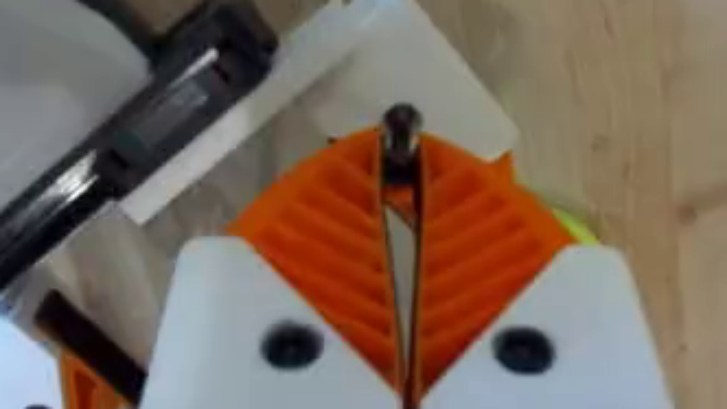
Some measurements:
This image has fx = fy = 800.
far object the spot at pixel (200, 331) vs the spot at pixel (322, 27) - the spot at pixel (322, 27)
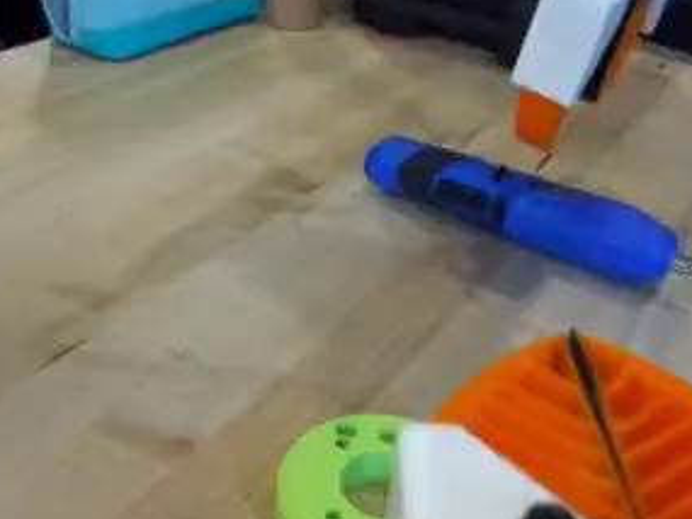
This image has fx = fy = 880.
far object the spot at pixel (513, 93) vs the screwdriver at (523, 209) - the spot at pixel (513, 93)
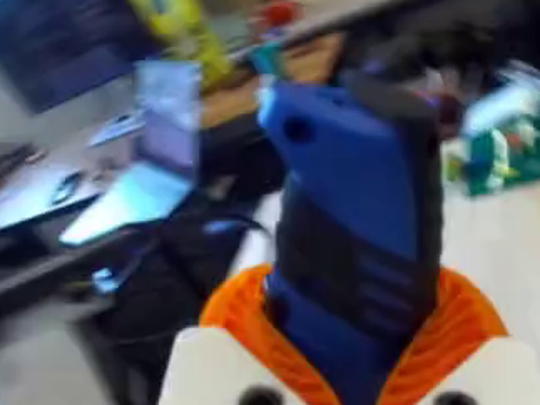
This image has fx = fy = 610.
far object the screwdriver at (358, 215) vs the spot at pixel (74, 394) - the spot at pixel (74, 394)
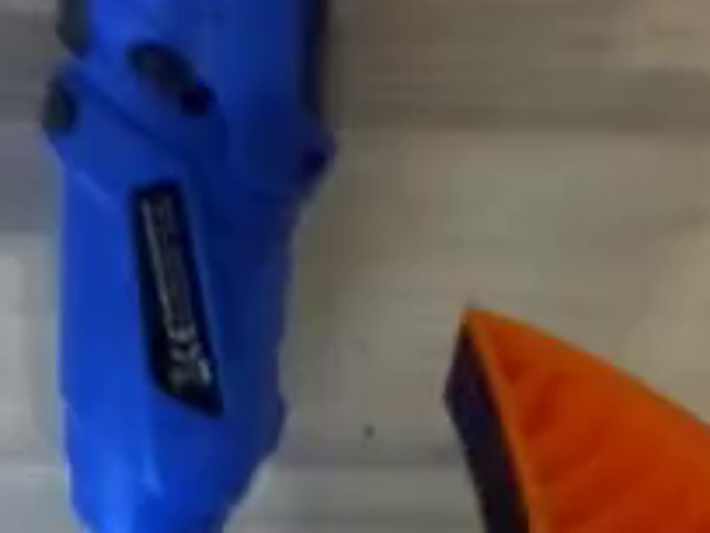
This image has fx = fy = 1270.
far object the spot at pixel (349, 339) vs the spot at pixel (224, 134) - the spot at pixel (349, 339)
